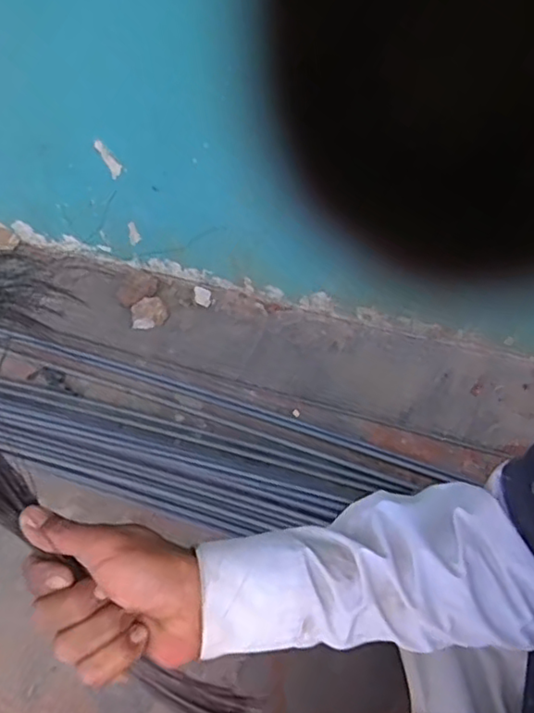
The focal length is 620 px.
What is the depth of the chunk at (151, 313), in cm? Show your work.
Opposite edges: (130, 313), (168, 313)
True size: about 7.2 cm
Size in pixels = 168 - 130 = 38 px
Depth = focal length * true size / size in pixels = 620 * 7.2 / 38 = 117.5 cm
